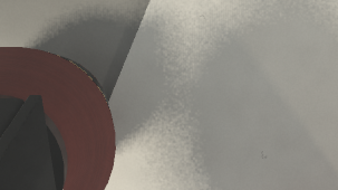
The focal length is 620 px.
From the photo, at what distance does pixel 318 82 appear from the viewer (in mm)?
278

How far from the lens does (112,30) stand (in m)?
0.269

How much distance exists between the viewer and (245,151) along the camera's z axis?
27.5 centimetres

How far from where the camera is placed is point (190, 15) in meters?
0.270

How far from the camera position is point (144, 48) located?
0.268m

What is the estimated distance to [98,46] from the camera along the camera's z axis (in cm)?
26.9

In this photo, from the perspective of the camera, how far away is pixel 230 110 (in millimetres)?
274

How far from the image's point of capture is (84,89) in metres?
0.162

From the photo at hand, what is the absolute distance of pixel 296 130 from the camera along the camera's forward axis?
278mm

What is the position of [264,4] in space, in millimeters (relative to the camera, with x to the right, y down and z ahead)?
(43, -41, 273)
